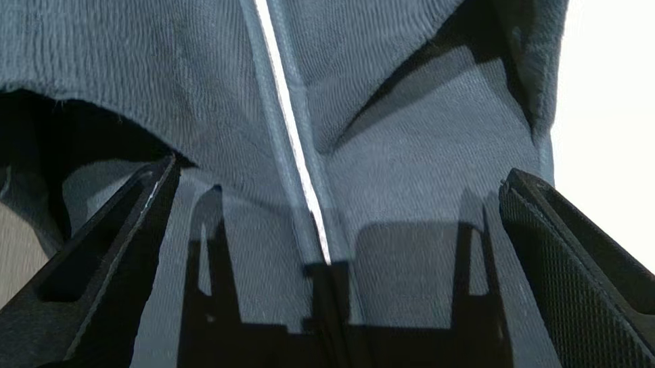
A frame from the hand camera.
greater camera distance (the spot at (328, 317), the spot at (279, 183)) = the spot at (279, 183)
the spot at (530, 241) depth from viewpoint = 3 inches
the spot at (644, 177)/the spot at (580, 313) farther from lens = the spot at (644, 177)
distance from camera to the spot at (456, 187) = 6 inches
